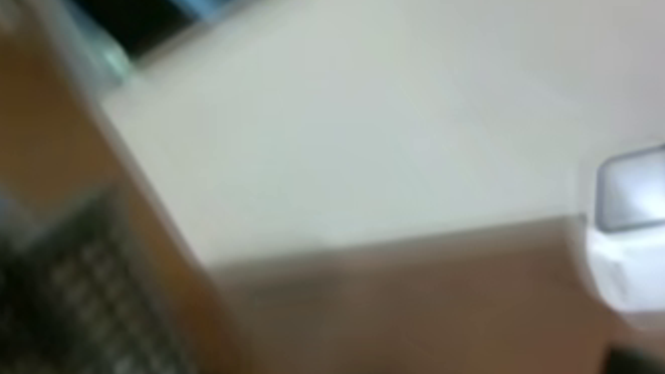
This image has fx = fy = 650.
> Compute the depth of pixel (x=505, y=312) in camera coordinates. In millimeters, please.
612 mm
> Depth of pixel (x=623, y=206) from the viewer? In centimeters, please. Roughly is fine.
54 cm
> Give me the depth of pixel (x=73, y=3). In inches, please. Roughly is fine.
38 in
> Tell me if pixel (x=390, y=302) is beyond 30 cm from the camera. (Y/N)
Y
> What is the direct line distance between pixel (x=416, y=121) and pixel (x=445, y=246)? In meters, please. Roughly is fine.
0.15 m
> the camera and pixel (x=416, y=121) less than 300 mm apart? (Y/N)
N
